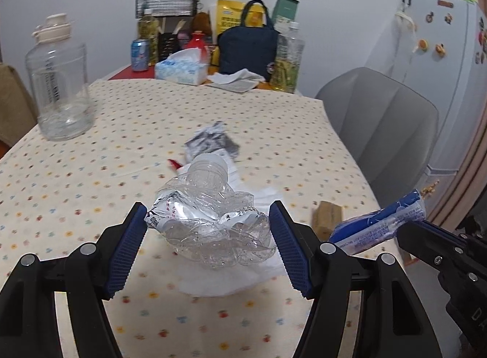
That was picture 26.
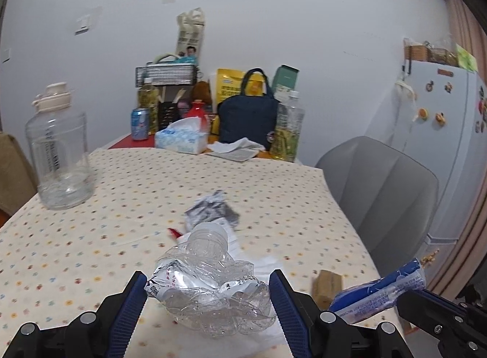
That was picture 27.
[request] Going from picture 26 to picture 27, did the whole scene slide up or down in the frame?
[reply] down
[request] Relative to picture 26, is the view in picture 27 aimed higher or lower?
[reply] higher
